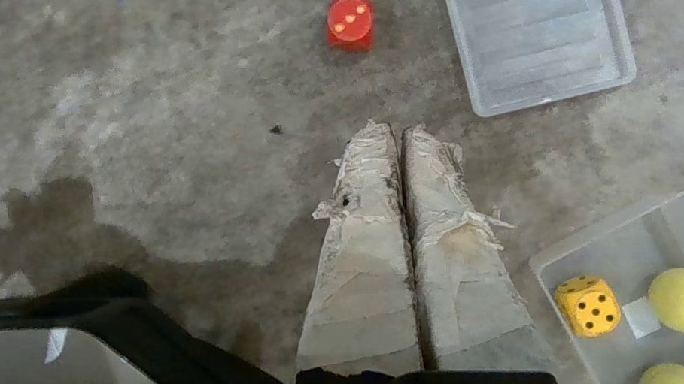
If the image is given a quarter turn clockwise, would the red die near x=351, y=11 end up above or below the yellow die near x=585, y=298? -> Above
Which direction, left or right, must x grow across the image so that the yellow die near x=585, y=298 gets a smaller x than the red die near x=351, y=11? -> Left
